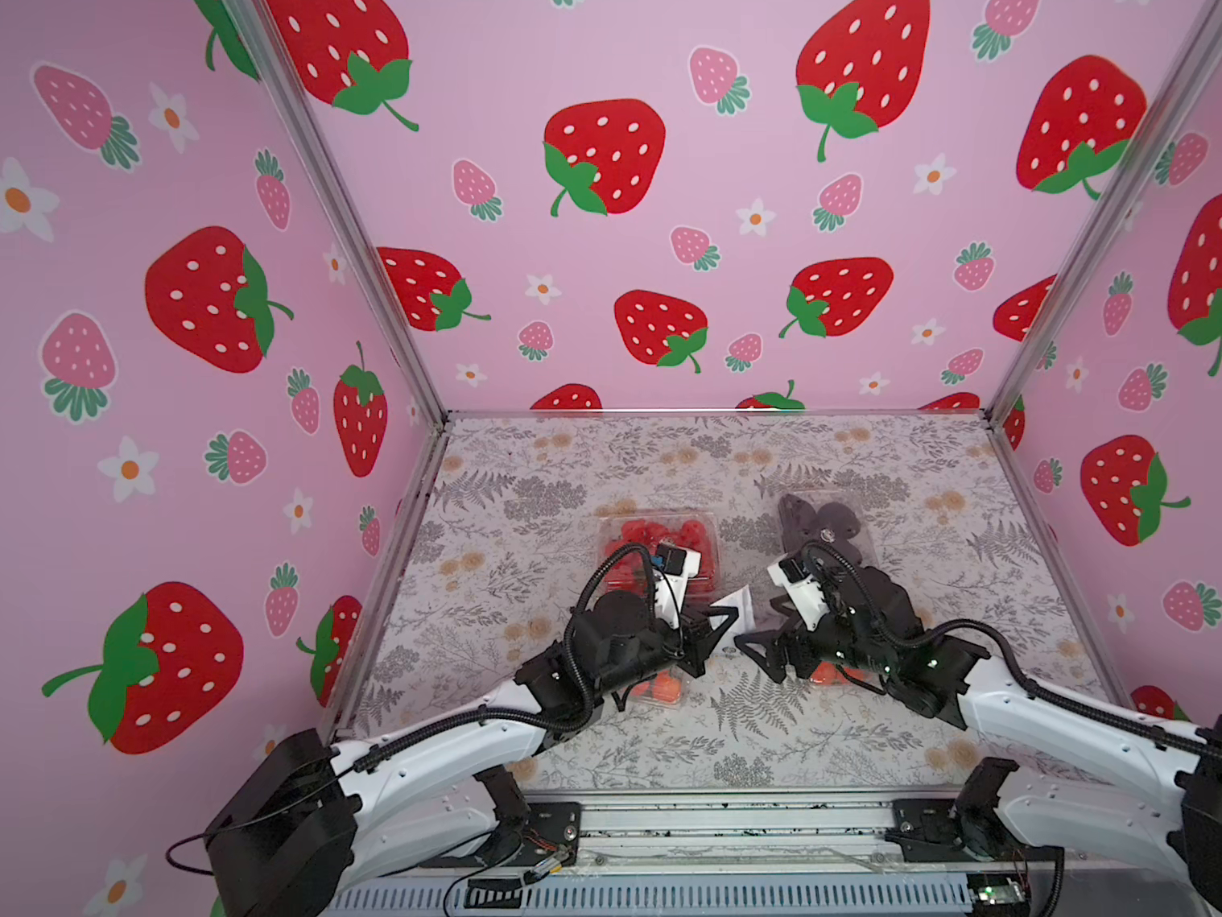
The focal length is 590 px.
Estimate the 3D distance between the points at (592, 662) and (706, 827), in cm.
35.6
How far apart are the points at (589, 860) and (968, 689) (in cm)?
51.0
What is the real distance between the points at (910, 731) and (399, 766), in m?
0.676
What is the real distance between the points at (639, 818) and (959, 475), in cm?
82.9
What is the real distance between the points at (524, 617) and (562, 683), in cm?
36.7
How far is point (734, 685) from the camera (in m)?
0.881
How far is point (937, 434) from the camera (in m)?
1.212
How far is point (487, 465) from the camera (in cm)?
115.8
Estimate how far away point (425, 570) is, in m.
1.007
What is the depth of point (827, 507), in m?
1.036
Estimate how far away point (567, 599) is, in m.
0.976
